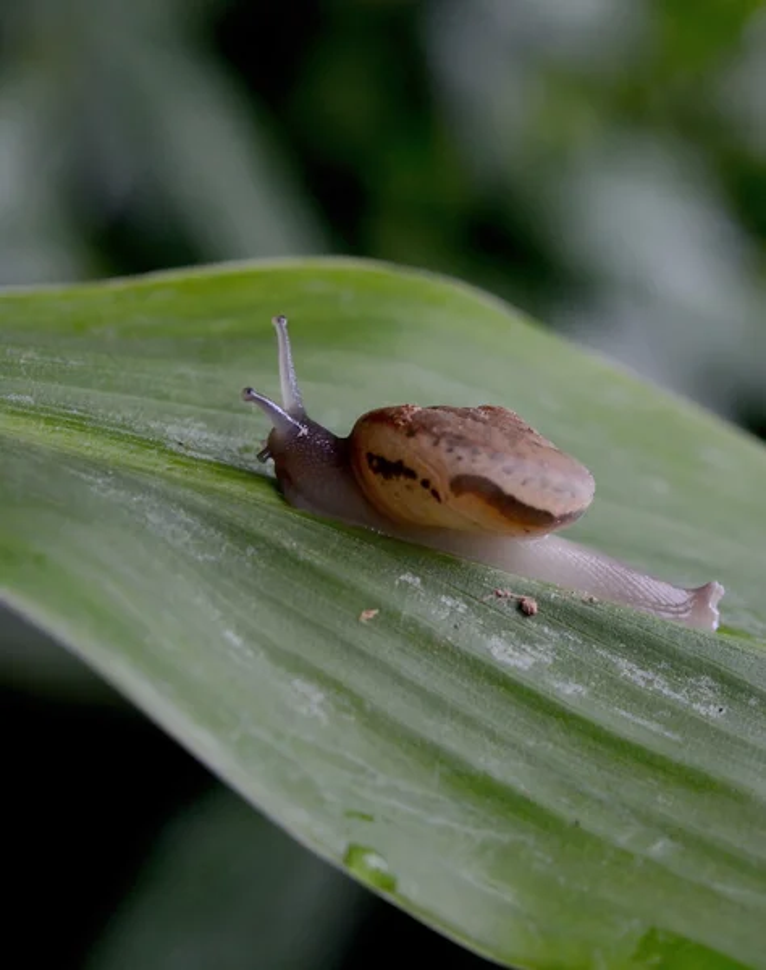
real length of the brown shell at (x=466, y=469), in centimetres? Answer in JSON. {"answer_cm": 1.4}
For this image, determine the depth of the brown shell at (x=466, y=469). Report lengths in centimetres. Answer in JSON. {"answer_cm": 8.3}
